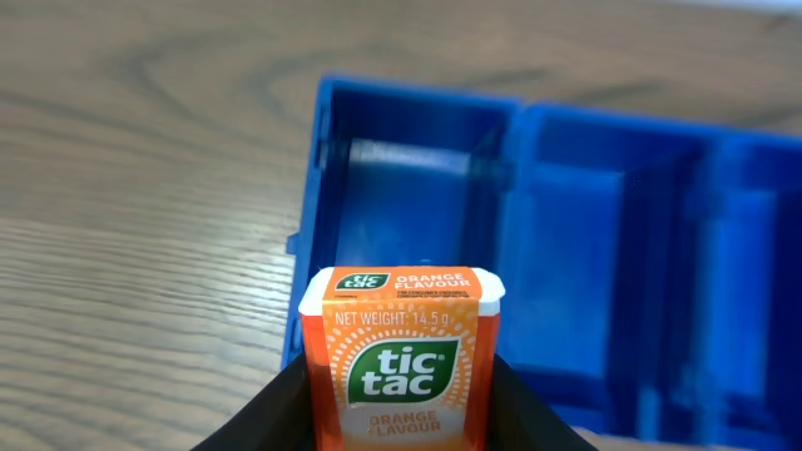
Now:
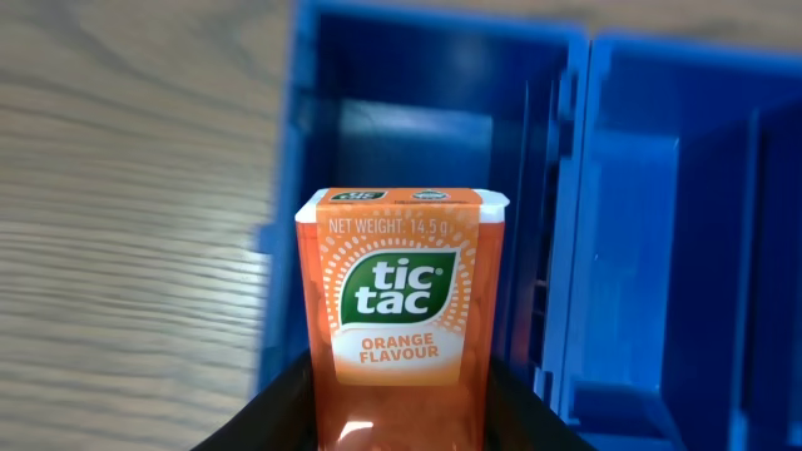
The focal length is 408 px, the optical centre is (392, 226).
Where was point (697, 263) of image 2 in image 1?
[629, 273]
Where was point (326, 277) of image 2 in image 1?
moved
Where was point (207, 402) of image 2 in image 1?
[239, 374]
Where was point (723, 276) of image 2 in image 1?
[645, 282]
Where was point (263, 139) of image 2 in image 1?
[289, 169]
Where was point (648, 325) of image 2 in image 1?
[594, 322]
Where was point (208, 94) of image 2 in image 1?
[248, 133]
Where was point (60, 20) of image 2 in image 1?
[138, 76]
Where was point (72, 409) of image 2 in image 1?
[136, 375]
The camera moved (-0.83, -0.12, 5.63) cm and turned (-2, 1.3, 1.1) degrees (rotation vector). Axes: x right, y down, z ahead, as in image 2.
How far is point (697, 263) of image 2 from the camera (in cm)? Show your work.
Match in image 1: (629, 273)
Lens distortion: small
Corrected for the turn = (629, 273) rotated by (2, -1.3, -1.1) degrees = (617, 254)
Parallax in x = 617 − 697 = -80 px
Pixels from centre = 617 − 392 = 225 px
Depth = (focal length × move right − pixels from centre × move ahead) / parallax = (408 × (-0.83) − 225 × 5.63) / (-80) = (-338.64 − 1266.75) / (-80) = -1605.39 / (-80) = 20.1 cm
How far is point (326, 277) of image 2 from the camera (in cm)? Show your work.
Match in image 1: it moved, so can't triangulate
Depth ≈ 7.3 cm
